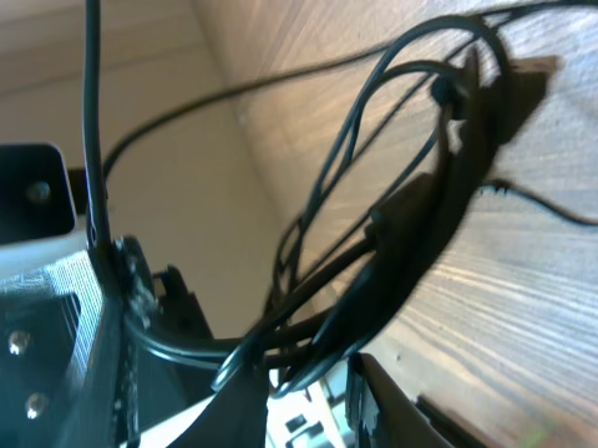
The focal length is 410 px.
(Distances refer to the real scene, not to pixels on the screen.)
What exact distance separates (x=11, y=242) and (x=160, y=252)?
0.642 meters

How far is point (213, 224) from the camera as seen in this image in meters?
0.814

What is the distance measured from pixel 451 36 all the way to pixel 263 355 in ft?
0.755

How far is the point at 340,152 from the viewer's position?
451 millimetres

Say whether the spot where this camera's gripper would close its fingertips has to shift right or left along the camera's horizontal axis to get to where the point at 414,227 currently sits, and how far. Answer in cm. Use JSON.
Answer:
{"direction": "right", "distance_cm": 2.1}

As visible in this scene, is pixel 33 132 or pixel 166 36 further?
pixel 166 36

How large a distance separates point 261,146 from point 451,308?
48.4 cm

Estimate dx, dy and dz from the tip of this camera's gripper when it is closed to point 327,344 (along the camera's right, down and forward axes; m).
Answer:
(0.003, -0.009, -0.010)

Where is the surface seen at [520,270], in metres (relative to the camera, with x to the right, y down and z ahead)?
(0.150, 0.032, 0.268)

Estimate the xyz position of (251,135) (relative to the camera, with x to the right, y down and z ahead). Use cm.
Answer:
(-9.2, -17.2, 78.3)

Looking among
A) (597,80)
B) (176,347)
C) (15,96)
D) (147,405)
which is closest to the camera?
(176,347)

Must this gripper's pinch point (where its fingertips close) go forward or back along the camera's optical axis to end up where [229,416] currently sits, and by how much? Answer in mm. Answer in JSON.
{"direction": "back", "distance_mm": 31}

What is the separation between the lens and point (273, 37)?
49.0cm

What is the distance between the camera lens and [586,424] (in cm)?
26.9

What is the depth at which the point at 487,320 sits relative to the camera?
0.325 m

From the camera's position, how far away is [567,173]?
0.680 ft

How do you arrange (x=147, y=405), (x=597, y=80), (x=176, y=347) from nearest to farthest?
(x=176, y=347) < (x=147, y=405) < (x=597, y=80)

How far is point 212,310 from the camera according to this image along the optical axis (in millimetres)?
818

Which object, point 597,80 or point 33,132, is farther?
point 33,132

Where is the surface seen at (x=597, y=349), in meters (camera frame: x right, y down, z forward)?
(0.179, 0.075, 0.234)

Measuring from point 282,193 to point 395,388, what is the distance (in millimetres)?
677

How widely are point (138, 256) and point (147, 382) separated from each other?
53mm

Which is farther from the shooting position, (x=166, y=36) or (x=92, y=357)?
(x=166, y=36)

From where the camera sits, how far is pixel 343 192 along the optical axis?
487 mm

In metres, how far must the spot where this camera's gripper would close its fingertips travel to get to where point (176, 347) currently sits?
0.032

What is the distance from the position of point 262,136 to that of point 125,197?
11.28 inches

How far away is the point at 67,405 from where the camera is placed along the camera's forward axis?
11.4 centimetres
